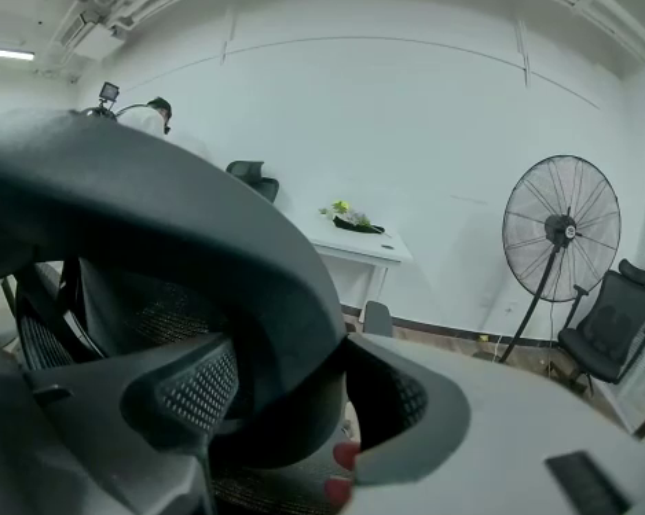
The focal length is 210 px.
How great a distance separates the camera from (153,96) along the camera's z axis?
1.53 meters

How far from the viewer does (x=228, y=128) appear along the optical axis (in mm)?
1514

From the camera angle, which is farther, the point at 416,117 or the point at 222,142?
the point at 222,142

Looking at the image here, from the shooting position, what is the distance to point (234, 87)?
1.39 metres

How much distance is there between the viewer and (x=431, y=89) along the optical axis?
1.16 metres

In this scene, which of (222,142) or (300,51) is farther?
(222,142)

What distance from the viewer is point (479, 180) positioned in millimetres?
1299

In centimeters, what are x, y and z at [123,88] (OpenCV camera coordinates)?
(-272.4, -233.3, 156.2)

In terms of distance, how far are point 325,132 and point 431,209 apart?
0.95m

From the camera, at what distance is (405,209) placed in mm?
1469

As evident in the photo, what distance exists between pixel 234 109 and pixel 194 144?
1.613ft

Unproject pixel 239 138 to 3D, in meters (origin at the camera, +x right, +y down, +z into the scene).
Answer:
(-0.685, -1.018, 1.523)

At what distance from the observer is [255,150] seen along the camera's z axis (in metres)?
1.53

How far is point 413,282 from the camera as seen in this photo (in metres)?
1.62

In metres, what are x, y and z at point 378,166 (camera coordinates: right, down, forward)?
(0.414, -0.632, 1.408)

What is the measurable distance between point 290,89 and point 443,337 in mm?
2419

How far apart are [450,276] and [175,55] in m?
3.51

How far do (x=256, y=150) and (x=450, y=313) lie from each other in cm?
209.2

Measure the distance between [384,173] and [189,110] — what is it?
6.418 ft

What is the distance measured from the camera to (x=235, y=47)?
1.26 meters
